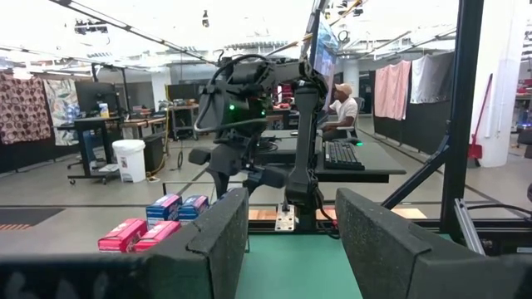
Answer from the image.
sideways alignment to the red box seen at column 165, row 227	left by 18.0 centimetres
Tool tip up/down in camera frame to the red box seen at column 165, row 227	down
the red box seen at column 165, row 227 distance along gripper axis	27.2 centimetres
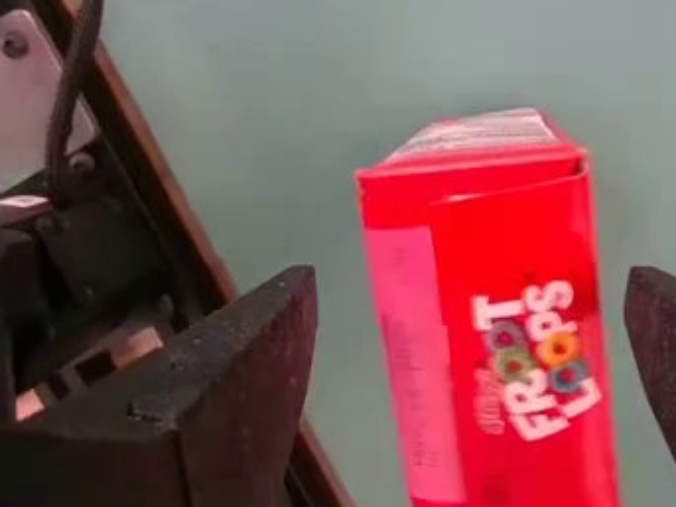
Tool tip up/down in camera frame to the red cereal box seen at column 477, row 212	up
the red cereal box distance along gripper axis	0.6 centimetres
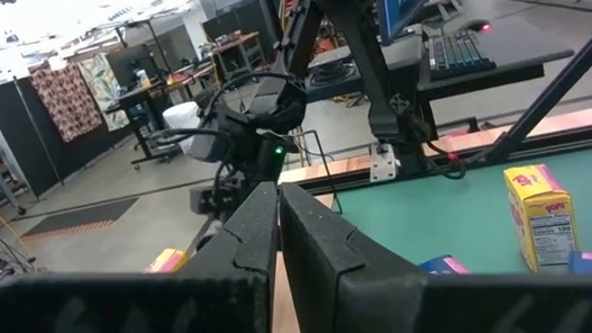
Tool tip up/down in camera frame to the blue box seen at column 584, row 261	down
the blue box seen at column 584, row 261 distance along gripper axis	14.8 centimetres
